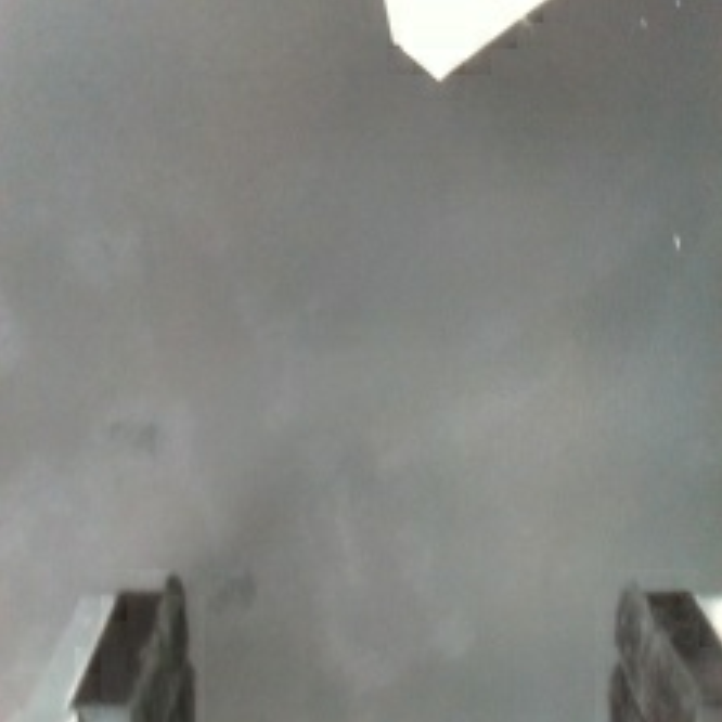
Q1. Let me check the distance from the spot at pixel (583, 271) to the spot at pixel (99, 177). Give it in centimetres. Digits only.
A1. 13.1

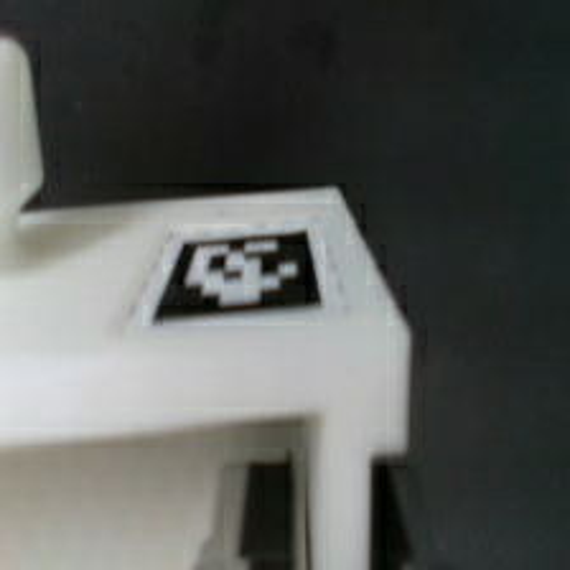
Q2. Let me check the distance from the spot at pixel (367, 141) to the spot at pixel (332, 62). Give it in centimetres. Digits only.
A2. 1.8

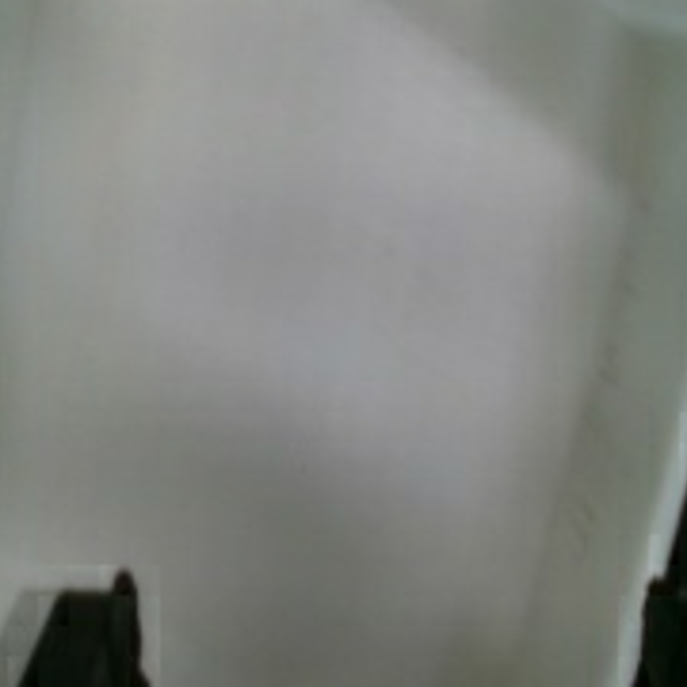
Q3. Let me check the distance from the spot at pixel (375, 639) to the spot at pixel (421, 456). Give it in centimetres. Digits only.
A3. 4.3

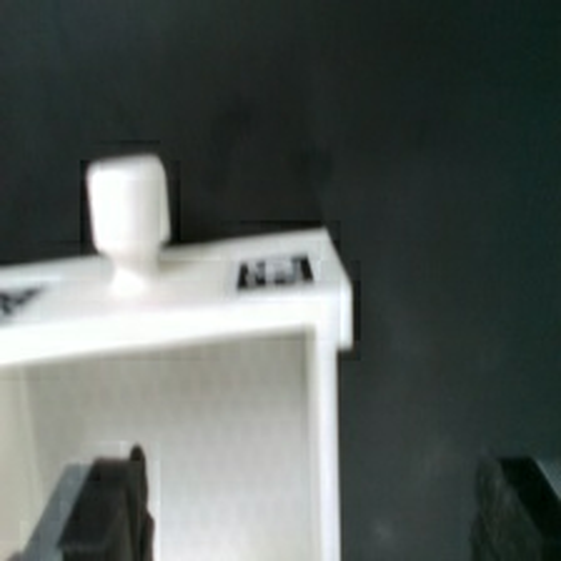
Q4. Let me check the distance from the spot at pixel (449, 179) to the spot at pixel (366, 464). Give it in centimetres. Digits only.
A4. 6.6

